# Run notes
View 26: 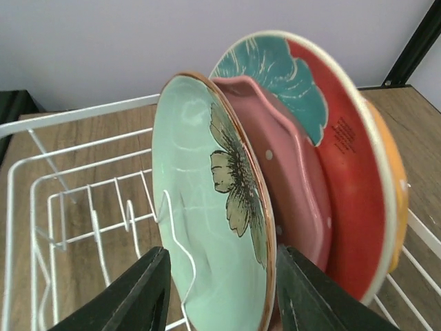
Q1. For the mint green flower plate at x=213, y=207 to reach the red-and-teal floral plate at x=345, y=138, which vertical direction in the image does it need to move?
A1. up

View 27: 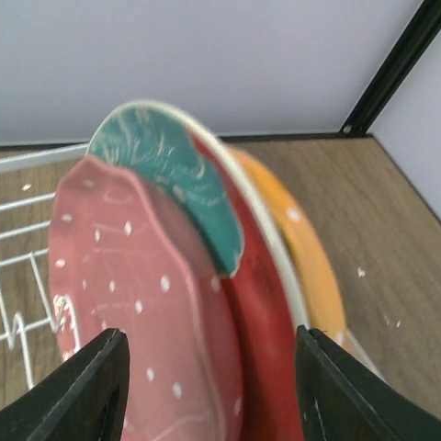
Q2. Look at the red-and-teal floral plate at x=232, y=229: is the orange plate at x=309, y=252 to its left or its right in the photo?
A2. right

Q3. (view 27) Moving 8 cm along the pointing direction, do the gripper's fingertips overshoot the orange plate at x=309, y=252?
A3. yes

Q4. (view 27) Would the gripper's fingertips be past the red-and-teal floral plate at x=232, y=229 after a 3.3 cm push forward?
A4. no

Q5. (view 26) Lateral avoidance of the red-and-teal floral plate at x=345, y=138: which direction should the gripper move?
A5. left

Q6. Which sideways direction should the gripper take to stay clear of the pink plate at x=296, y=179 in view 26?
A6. left

